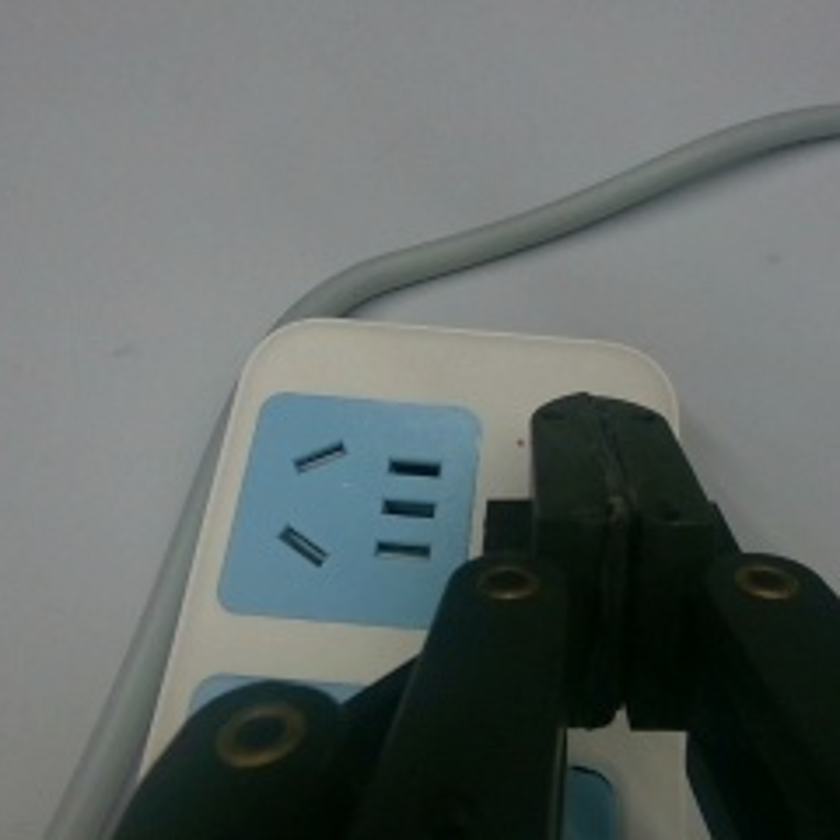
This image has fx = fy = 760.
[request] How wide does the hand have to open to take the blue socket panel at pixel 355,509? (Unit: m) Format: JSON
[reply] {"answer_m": 0.033}
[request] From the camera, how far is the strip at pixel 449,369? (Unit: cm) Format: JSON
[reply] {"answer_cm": 11.8}
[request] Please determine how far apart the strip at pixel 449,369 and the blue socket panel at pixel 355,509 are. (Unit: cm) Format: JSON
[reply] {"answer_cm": 2.6}
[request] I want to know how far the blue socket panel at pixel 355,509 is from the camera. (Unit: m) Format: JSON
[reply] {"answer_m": 0.109}
